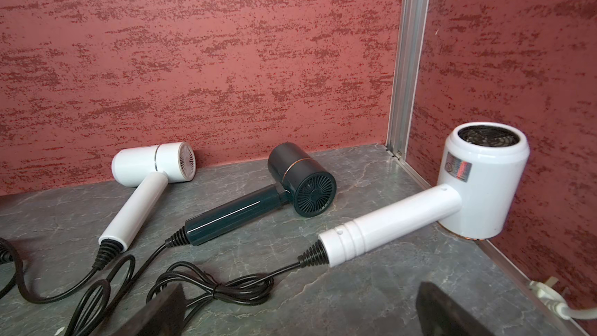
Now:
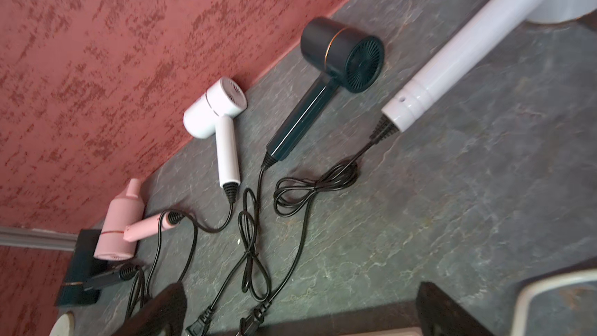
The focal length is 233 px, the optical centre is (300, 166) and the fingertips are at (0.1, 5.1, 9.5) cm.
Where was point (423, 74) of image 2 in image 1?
[362, 220]
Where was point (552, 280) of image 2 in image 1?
out of view
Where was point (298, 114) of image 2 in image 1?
[237, 206]
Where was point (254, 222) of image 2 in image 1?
[105, 308]
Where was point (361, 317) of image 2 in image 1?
out of view
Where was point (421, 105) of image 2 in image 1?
[355, 248]
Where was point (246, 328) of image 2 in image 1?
out of view
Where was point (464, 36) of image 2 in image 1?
[398, 207]
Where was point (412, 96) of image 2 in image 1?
[349, 234]
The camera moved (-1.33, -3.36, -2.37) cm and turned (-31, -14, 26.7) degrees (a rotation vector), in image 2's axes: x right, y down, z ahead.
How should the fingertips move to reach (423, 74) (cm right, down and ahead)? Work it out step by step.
Same point in image 1: (362, 220)
Lens distortion: small, but non-square pixels can throw off triangulation
Estimated depth ~ 22.9 cm
Right of the camera ~ 12.1 cm
Down from the camera ~ -8.4 cm
Offset = (right, down, depth) - fingertips = (12.1, -8.4, 22.9) - (0.1, 5.1, 9.5) = (12.0, -13.5, 13.4) cm
Between the fingers? no
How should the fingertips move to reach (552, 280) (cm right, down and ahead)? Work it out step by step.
Same point in image 1: out of view, so can't triangulate
Estimated depth ~ 17.1 cm
Right of the camera ~ 18.6 cm
Down from the camera ~ 7.8 cm
Offset = (right, down, depth) - fingertips = (18.6, 7.8, 17.1) - (0.1, 5.1, 9.5) = (18.5, 2.7, 7.6) cm
Between the fingers? no
